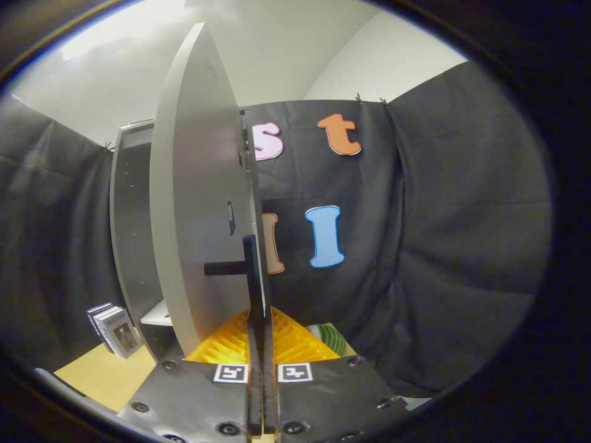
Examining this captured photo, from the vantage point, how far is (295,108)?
0.858 meters

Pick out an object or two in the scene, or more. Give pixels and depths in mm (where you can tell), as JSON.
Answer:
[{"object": "shoe cabinet", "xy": [132, 209]}, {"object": "black bar handle", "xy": [252, 271]}, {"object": "pale shelf", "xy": [158, 315], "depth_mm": 398}]

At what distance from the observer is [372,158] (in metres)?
0.856

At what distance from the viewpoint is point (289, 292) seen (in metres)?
0.893

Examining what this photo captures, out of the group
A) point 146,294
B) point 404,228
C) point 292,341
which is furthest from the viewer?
point 404,228

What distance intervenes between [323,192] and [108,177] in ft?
3.274

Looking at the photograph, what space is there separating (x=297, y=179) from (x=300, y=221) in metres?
0.206

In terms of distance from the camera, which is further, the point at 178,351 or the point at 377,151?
the point at 377,151

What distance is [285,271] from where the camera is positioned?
2.914 feet

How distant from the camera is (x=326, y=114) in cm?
86.4

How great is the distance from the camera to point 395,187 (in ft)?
2.755

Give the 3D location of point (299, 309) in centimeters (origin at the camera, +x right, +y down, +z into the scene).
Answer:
(3.3, 48.6, 89.8)

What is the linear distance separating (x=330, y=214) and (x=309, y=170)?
9.33 inches

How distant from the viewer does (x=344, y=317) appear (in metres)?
0.903

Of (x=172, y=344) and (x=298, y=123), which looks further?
(x=298, y=123)

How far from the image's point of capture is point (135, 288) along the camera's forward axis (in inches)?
14.73

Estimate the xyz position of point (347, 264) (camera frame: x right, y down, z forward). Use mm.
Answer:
(243, 219, 885)

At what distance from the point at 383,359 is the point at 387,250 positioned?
78.7 centimetres
